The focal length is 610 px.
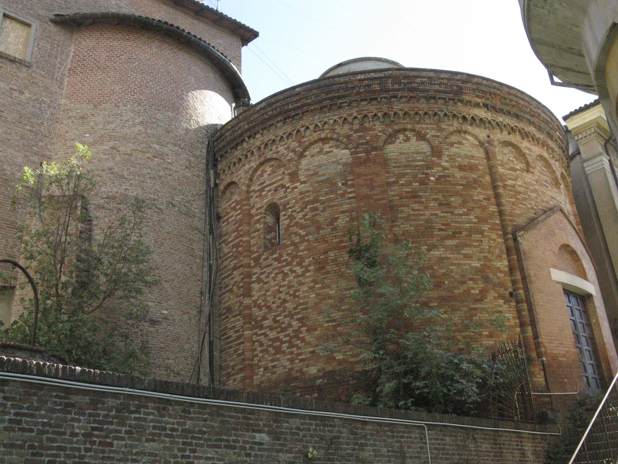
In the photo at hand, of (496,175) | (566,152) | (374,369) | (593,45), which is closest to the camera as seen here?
(593,45)

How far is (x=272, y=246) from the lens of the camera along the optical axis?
49.6 feet

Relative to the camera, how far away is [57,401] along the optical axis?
575 cm

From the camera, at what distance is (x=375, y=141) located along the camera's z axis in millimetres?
14594

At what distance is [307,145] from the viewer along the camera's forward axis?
15141 mm

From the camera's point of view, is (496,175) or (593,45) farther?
(496,175)

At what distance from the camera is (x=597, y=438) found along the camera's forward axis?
31.9 ft

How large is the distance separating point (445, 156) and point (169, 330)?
7711mm

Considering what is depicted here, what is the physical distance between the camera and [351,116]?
14.9m

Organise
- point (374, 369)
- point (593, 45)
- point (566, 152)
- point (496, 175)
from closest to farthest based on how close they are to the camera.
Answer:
point (593, 45)
point (374, 369)
point (496, 175)
point (566, 152)

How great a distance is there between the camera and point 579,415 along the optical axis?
1204 cm

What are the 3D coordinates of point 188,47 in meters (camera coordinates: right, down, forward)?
(-3.59, -5.46, 18.22)

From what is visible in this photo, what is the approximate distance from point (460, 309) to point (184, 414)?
25.3 feet

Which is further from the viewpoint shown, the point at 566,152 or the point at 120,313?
the point at 566,152

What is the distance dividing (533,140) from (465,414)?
7754mm

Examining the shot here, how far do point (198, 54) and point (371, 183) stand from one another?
773 cm

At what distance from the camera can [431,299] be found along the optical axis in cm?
1291

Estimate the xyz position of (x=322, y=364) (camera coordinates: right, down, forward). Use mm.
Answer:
(281, 2784, 12945)

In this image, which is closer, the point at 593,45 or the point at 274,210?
the point at 593,45

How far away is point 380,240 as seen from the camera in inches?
515

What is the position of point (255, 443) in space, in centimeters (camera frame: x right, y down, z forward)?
(-62, 245, 714)

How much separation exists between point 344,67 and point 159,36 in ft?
17.7

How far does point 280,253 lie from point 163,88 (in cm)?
613
